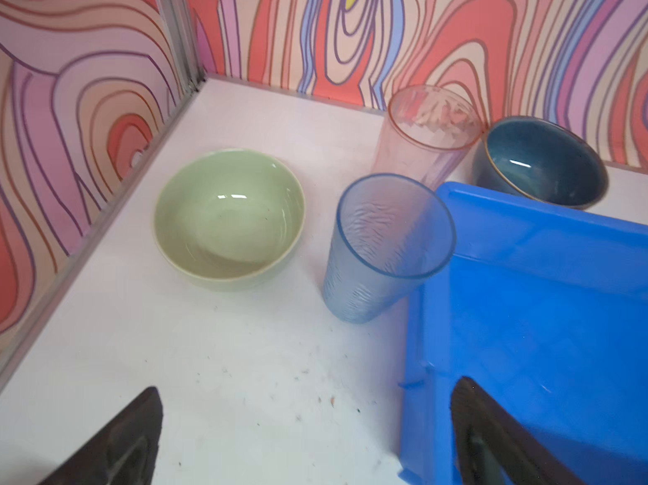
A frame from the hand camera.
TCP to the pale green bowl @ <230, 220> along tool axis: 274 mm
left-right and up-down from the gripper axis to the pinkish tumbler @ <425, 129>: Right by 146 mm, up by 58 mm
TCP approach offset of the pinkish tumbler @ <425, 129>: 251 mm
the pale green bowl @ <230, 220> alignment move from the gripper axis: Left by 71 mm, down by 47 mm
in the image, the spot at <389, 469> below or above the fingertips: Below
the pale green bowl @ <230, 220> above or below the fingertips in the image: Above
